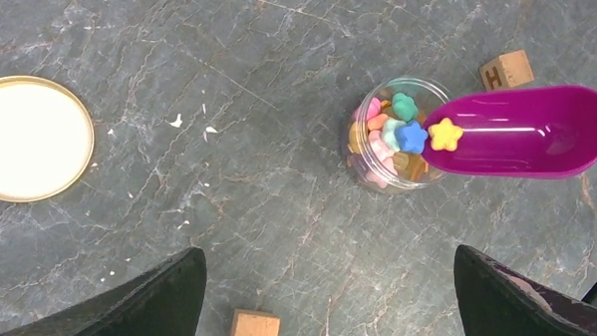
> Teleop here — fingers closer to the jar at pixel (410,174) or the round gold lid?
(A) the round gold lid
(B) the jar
B
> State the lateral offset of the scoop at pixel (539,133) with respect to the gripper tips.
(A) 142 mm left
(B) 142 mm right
B
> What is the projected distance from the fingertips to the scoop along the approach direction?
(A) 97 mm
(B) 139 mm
B
